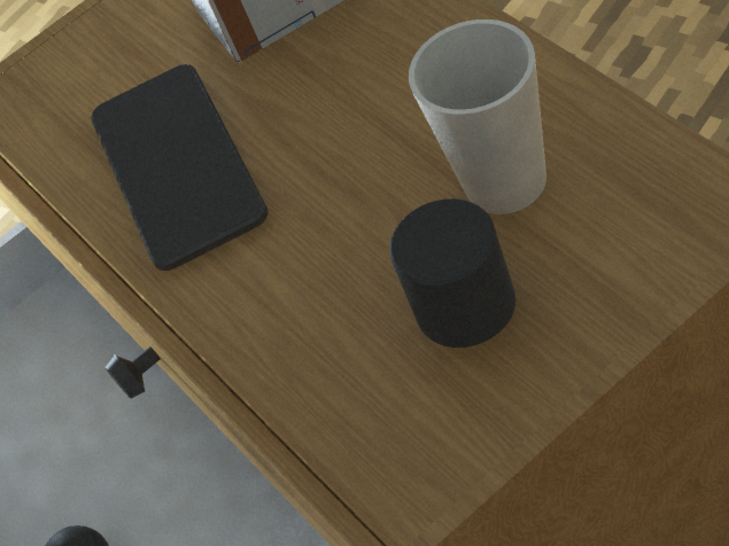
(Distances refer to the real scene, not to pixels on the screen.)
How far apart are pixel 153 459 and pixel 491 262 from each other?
344 mm

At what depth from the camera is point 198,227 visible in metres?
0.86

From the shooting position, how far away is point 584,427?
0.74 meters

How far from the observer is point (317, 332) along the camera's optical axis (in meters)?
0.81

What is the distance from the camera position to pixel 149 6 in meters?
1.00

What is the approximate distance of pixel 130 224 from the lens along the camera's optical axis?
89.1 cm

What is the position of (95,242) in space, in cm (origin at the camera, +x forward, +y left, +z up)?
(88.9, 15.8, 1.8)

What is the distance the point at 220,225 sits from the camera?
86.0 centimetres

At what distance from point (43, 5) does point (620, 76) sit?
691 mm

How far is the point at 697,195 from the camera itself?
0.79m

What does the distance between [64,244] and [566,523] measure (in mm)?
346

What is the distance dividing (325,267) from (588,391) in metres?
0.17

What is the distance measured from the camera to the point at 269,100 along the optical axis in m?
0.92

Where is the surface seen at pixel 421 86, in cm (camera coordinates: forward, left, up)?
(77.9, -3.0, 9.6)
